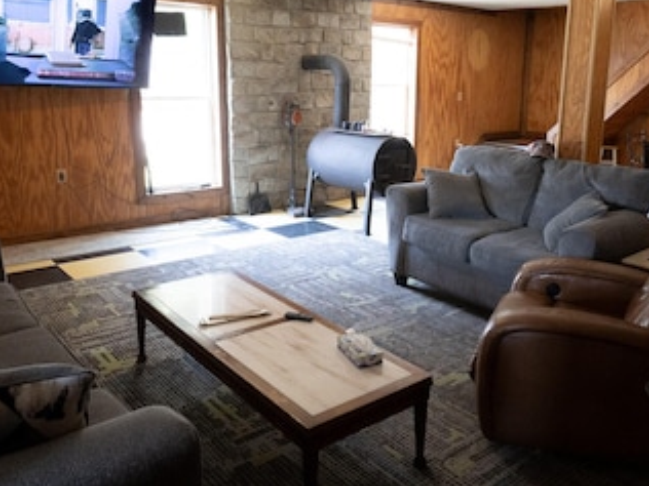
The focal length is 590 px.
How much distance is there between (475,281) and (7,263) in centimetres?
316

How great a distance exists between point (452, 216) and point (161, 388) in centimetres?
203

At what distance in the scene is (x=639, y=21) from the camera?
6.35 meters

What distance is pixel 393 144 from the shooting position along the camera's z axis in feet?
15.9

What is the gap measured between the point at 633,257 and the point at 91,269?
335 centimetres

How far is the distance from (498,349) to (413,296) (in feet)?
5.18

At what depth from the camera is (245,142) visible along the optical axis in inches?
219

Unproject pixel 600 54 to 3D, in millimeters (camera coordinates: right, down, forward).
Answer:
(1678, -1147, 3355)

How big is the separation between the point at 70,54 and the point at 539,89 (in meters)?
6.01

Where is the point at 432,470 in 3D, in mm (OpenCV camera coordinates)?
(373, 765, 2044)

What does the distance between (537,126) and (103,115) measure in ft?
18.9

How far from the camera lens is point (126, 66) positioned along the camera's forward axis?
4718 mm

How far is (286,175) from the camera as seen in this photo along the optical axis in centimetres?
591

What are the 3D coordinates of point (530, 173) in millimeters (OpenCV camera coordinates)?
(1323, -450, 3635)

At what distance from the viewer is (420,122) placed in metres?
7.11

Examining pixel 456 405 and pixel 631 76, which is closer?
pixel 456 405

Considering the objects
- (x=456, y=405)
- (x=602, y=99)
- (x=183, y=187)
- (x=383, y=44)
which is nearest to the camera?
(x=456, y=405)

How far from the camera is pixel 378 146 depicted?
480 cm

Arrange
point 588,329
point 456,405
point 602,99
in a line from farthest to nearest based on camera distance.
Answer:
1. point 602,99
2. point 456,405
3. point 588,329

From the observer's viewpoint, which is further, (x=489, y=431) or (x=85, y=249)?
(x=85, y=249)

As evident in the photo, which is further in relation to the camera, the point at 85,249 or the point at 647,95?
the point at 647,95

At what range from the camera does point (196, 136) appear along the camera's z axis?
18.1ft

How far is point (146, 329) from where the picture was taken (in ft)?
10.3
